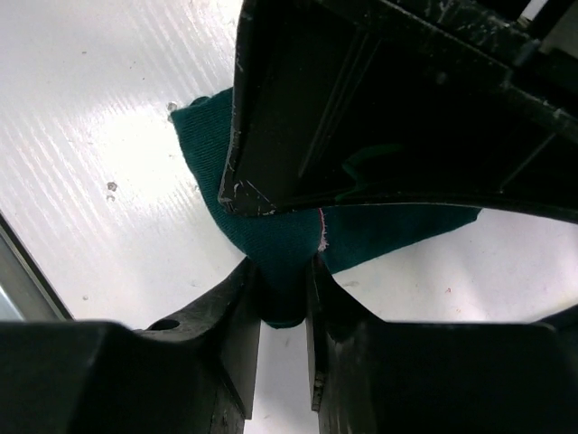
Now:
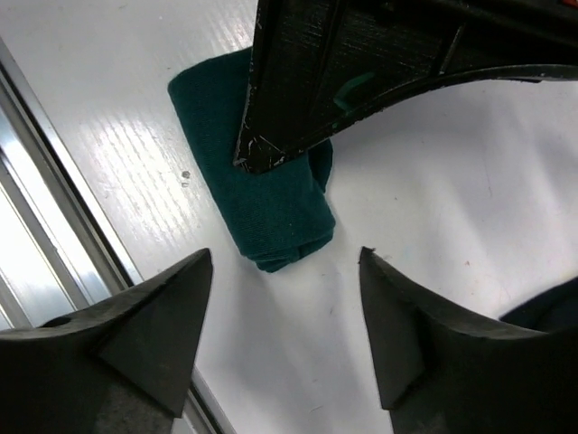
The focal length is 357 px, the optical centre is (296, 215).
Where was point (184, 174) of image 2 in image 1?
[110, 185]
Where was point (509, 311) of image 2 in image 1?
hidden
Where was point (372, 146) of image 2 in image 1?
hidden
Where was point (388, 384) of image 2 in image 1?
on the gripper
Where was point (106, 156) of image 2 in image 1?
[12, 164]
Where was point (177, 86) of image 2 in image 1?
moved
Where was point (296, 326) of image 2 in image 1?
hidden
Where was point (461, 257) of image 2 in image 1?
[442, 283]
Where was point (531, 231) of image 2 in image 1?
[527, 254]
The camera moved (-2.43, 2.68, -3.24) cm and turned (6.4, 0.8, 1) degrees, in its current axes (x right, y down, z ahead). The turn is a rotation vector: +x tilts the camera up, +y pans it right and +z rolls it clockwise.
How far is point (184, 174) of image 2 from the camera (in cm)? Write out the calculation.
Match in image 1: (110, 185)
Lens distortion: small
Without the rotation = (110, 185) rotated by (-6.4, -0.8, -1) degrees = (104, 228)
Disparity in x = 104 - 184 = -80 px
Pixels from centre = 104 - 296 = -192 px
Depth = (focal length × move right - pixels from centre × move ahead) / disparity = (357 × (-2.43) - (-192) × (-3.24)) / (-80) = (-867.51 - 622.08) / (-80) = -1489.59 / (-80) = 18.6 cm
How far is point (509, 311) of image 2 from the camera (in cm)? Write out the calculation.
Match in image 1: hidden, so can't triangulate
Depth ≈ 20.1 cm
